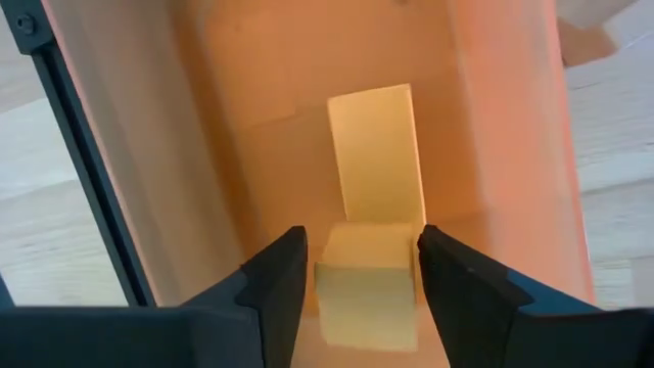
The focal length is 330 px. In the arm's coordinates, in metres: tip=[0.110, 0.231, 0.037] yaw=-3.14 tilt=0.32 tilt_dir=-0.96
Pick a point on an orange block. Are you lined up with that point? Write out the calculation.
Orange block: at (365, 291)
Spot straight below the gripper: (360, 245)
Gap right in the picture ≈ 0.003 m
Gap up in the picture ≈ -0.012 m
Picture right, in the arm's axes = (cos(yaw), sin(yaw)) = (cos(-3.14), sin(-3.14)) = (-1.000, -0.002)
Picture up, in the arm's axes = (-sin(yaw), cos(yaw)) = (0.002, -1.000)
Move = gap right * picture right + gap up * picture up = 0.003 * (-1.000, -0.002) + (-0.012) * (0.002, -1.000) = (-0.003, 0.012) m
Goal = tip + move = (0.110, 0.231) + (-0.003, 0.012) = (0.107, 0.243) m
Distance to move = sqrt((-0.003)^2 + 0.012^2) = 0.012 m
Lined up (within 0.02 m)? 0.012 < 0.02, so yes
